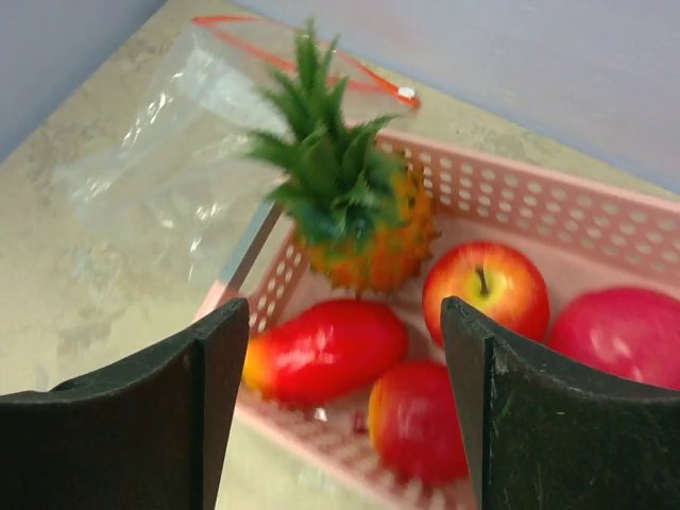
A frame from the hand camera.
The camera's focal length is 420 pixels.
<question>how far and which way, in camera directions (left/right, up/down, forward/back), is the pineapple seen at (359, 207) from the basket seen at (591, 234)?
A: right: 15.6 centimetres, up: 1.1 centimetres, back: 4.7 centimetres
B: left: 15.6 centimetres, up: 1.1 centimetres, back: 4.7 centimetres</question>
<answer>B</answer>
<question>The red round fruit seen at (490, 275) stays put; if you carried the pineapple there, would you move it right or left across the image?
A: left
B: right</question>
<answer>B</answer>
